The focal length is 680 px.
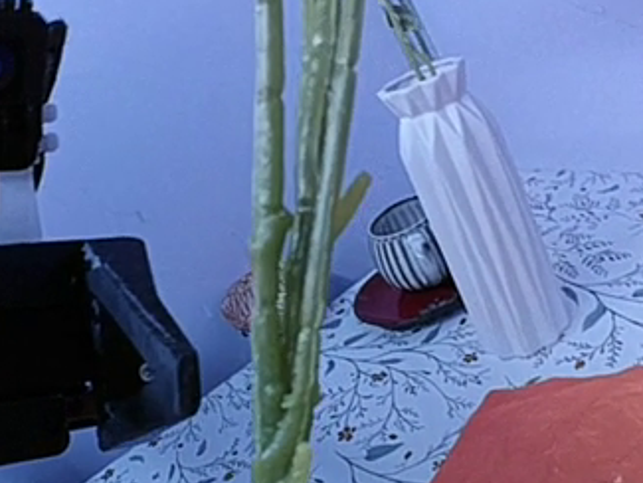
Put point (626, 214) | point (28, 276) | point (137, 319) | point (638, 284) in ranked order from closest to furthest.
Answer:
1. point (137, 319)
2. point (28, 276)
3. point (638, 284)
4. point (626, 214)

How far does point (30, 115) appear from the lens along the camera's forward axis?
0.191m

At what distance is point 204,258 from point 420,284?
0.270 meters

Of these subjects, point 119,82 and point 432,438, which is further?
point 119,82

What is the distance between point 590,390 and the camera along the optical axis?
0.428 meters

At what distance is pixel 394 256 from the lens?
26.72 inches

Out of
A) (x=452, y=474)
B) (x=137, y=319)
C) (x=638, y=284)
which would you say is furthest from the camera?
(x=638, y=284)

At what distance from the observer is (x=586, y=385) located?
1.430 ft

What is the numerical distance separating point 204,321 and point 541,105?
0.493 metres

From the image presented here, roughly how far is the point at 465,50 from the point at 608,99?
0.216 meters

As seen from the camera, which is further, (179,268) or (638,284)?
(179,268)

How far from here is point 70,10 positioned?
2.280ft

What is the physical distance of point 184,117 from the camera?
0.776 meters

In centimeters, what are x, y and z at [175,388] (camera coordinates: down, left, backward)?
(3.3, 3.3, -14.8)

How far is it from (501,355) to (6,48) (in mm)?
470

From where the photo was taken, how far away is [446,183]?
488 mm

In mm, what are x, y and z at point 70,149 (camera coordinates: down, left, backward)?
(-106, 279, -714)

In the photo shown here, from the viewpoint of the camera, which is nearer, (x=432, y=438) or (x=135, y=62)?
(x=432, y=438)

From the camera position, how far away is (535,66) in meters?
0.767

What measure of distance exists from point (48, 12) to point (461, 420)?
23.51 inches

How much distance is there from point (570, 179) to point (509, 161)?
13.36 inches

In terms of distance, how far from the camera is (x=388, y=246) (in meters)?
0.677

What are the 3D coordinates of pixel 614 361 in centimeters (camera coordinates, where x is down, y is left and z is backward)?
(8.7, -22.5, -47.9)
